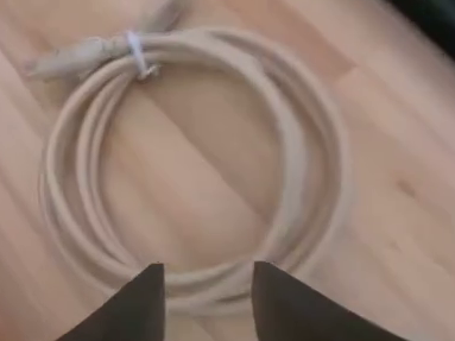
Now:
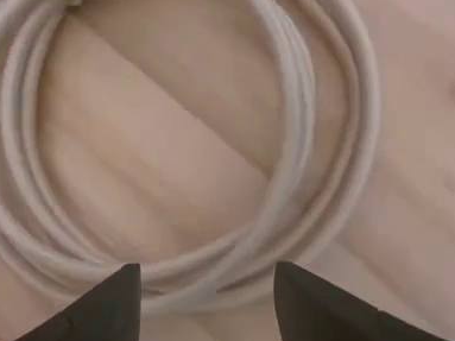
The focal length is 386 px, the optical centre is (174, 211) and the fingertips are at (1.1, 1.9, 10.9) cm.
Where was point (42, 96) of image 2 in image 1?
[105, 140]
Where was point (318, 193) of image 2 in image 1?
[300, 238]
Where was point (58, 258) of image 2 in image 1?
[105, 260]
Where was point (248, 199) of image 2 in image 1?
[249, 235]
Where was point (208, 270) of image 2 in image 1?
[215, 284]
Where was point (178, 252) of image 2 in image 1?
[193, 268]
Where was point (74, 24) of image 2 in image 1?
[135, 93]
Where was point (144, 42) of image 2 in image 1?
[185, 112]
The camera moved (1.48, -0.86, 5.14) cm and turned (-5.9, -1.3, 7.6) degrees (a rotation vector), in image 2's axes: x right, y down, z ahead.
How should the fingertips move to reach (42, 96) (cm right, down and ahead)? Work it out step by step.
Same point in image 1: (105, 140)
Lens distortion: small
Corrected for the turn = (105, 140) rotated by (5.9, 1.3, -7.6) degrees = (101, 108)
Disparity in x = 101 − 42 = 59 px
Pixels from centre = 101 − 174 = -73 px
Depth = (focal length × move right − pixels from centre × move ahead) / disparity = (386 × 1.48 − (-73) × 5.14) / 59 = (571.28 − (-375.22)) / 59 = 946.5 / 59 = 16.0 cm
Right of the camera = (x − centre x) × depth / focal length = (42 − 174) × 16.0 / 386 = -5.5 cm
Down from the camera = (y − centre y) × depth / focal length = (96 − 211) × 16.0 / 386 = -4.8 cm
From the fingertips = (right, down, depth) − fingertips = (-5.5, -4.8, 16.0) − (1.1, 1.9, 10.9) = (-6.6, -6.7, 5.1) cm
Between the fingers? no
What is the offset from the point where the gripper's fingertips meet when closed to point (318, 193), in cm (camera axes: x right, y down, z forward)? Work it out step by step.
Same point in image 1: (300, 238)
Lens distortion: small
Corrected for the turn = (300, 238) rotated by (5.9, 1.3, -7.6) degrees = (310, 181)
Disparity in y = 181 − 193 = -12 px
Pixels from centre = 181 − 211 = -30 px
Depth = (focal length × move down − pixels from centre × move ahead) / disparity = (386 × (-0.86) − (-30) × 5.14) / (-12) = (-331.96 − (-154.2)) / (-12) = -177.76 / (-12) = 14.8 cm
Right of the camera = (x − centre x) × depth / focal length = (318 − 174) × 14.8 / 386 = 5.5 cm
Down from the camera = (y − centre y) × depth / focal length = (193 − 211) × 14.8 / 386 = -0.7 cm
From the fingertips = (right, down, depth) − fingertips = (5.5, -0.7, 14.8) − (1.1, 1.9, 10.9) = (4.4, -2.6, 3.9) cm
Between the fingers? no
